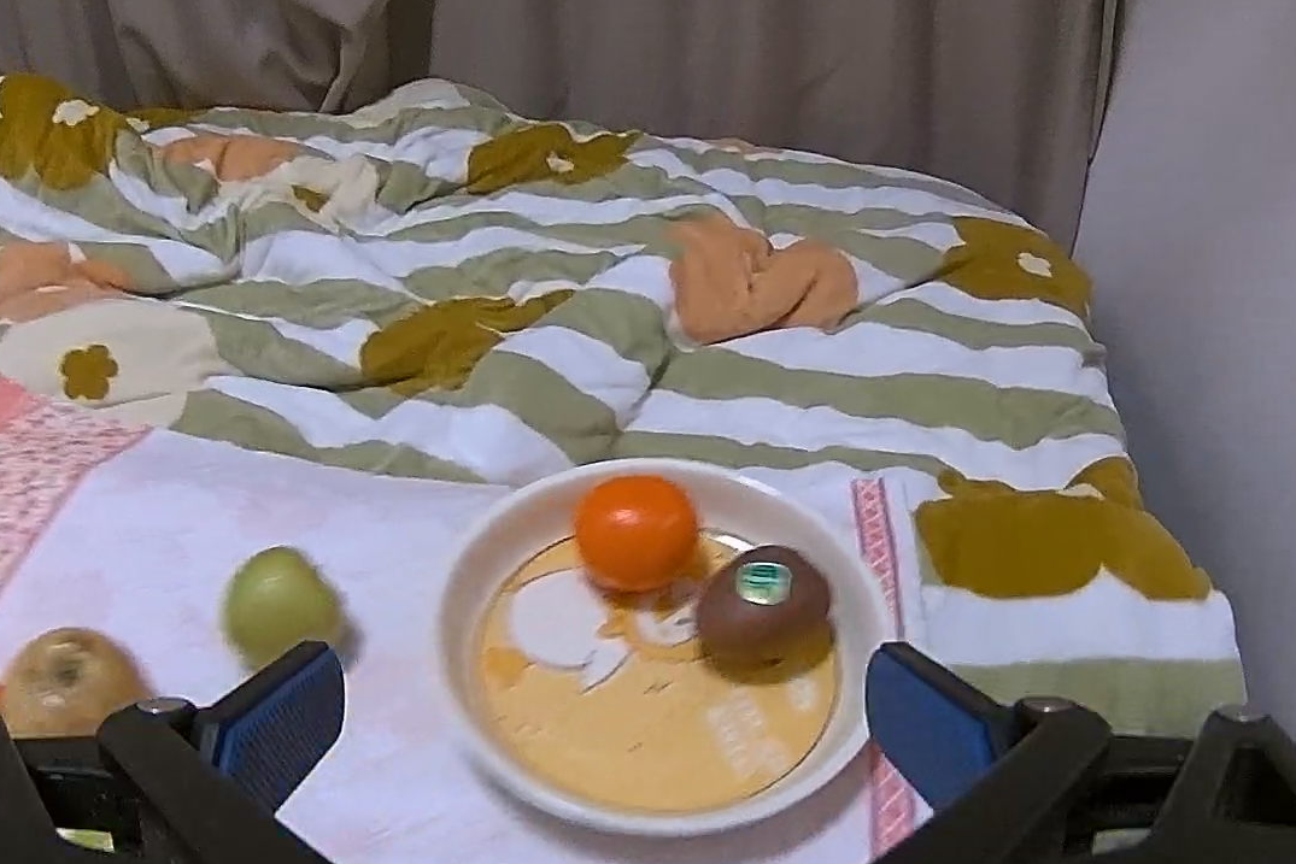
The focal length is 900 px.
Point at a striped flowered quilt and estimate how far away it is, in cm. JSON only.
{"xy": [421, 284], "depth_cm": 99.9}
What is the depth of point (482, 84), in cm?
144.4
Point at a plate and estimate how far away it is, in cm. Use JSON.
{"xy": [737, 507], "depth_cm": 44.2}
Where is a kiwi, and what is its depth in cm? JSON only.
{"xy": [66, 681], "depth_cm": 31.1}
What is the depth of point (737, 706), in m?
0.374
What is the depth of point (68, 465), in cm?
49.2
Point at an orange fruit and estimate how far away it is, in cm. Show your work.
Location: (635, 529)
Opposite edges: (574, 534), (697, 534)
Size in the image = 697 − 574 = 123 px
True size ≈ 5.6 cm
Distance from the camera = focal length × true size / size in the image = 900 × 5.6 / 123 = 41.0 cm
